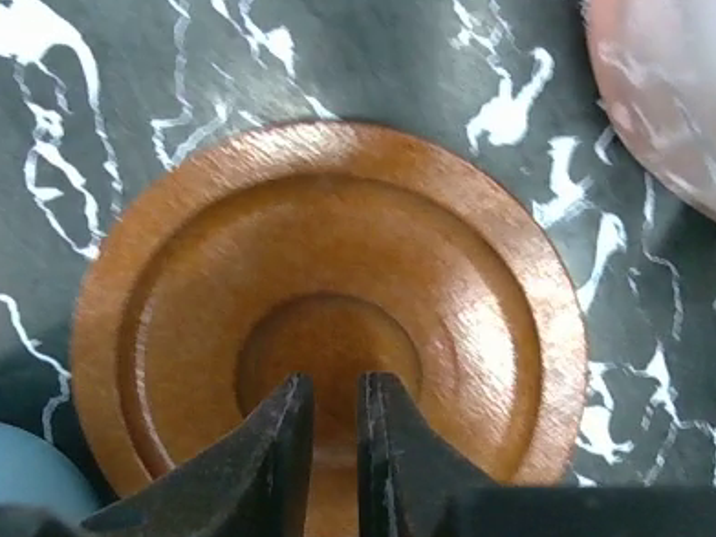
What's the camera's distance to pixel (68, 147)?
It's 0.152 meters away.
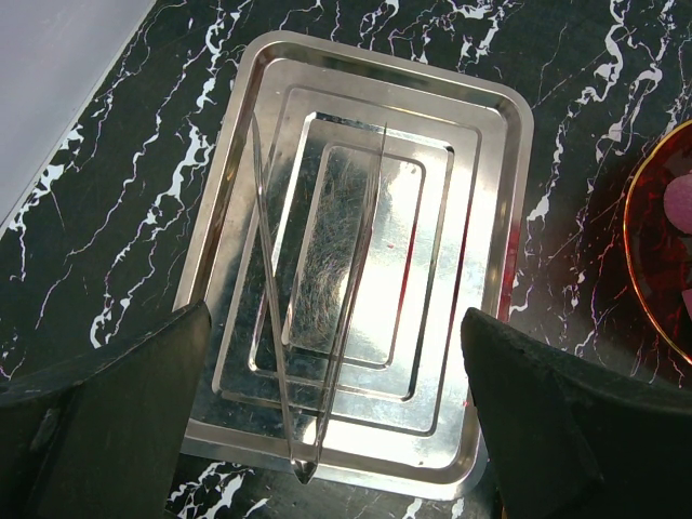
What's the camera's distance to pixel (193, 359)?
It's 0.134 meters away.
